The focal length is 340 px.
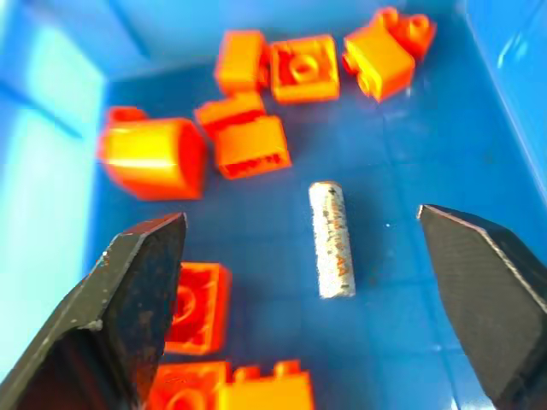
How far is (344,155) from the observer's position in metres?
0.154

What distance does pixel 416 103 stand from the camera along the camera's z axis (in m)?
0.157

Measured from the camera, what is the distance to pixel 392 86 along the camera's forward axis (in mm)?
155

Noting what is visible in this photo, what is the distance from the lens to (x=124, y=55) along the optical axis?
17.5cm

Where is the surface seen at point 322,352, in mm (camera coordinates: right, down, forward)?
(18, 55, 127)

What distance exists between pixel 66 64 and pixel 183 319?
139 mm

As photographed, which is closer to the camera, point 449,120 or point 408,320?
point 408,320

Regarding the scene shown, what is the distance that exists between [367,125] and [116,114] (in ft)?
0.397

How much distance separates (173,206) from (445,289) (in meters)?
0.117

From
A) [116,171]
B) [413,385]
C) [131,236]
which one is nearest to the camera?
[131,236]

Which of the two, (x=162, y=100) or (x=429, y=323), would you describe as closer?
(x=429, y=323)

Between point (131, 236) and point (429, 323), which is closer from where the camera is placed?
point (131, 236)

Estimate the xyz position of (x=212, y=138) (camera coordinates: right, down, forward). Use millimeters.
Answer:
(-30, -32, 160)

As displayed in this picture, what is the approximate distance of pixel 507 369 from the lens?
65mm

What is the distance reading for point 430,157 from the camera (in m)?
0.148

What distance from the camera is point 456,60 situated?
0.161 metres

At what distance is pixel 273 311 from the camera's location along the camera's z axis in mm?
135

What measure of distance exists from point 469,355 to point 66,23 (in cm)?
20.1

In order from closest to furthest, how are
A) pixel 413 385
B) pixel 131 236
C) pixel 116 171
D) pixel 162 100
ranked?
pixel 131 236 → pixel 413 385 → pixel 116 171 → pixel 162 100

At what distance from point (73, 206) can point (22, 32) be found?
77 millimetres

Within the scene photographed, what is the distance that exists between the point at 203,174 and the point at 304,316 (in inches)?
3.10

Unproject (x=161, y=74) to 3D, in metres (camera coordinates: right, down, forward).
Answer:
(-0.062, -0.072, 0.183)

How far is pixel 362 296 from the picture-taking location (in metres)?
0.132
